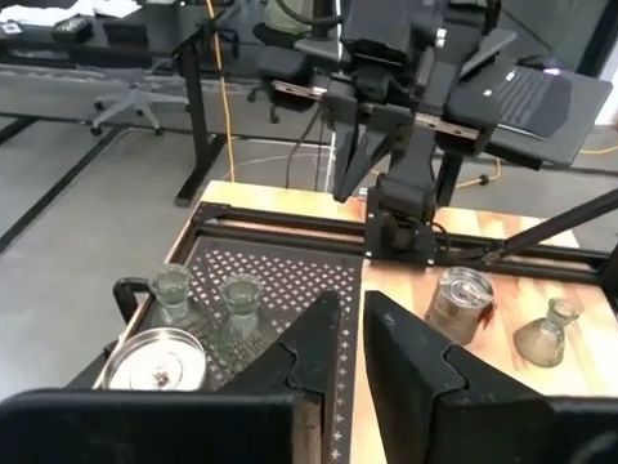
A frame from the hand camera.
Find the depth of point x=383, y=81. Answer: 31.8 centimeters
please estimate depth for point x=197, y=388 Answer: 30.5 centimeters
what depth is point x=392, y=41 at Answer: 27.0 centimeters
